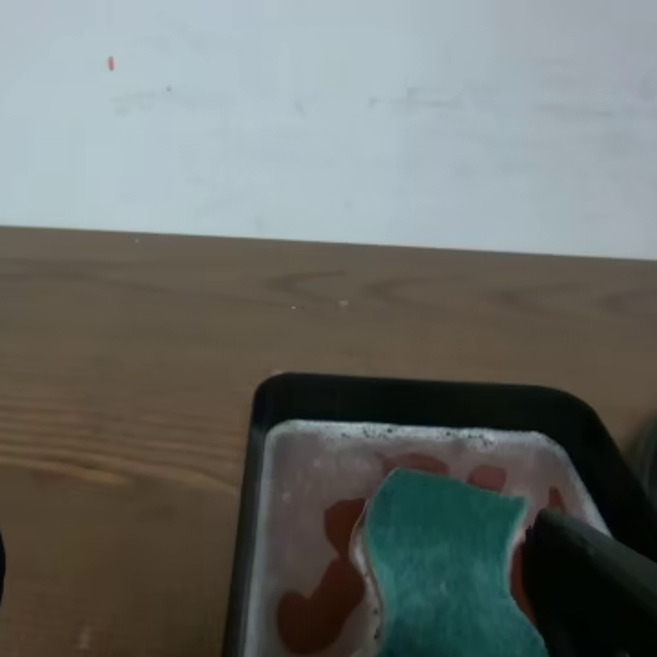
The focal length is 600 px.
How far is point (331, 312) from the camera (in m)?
0.48
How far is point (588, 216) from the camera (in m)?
0.56
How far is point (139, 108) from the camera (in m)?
0.54
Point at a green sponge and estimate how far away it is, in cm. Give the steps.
Location: (440, 526)
Edge pixels: (372, 575), (508, 557)
Span in the image = √((508 − 372)² + (575 − 557)²) = 137 px
Actual span ≈ 5.9 cm
Depth = focal length × actual span ÷ span in the image = 600 × 5.9 ÷ 137 = 25.8 cm
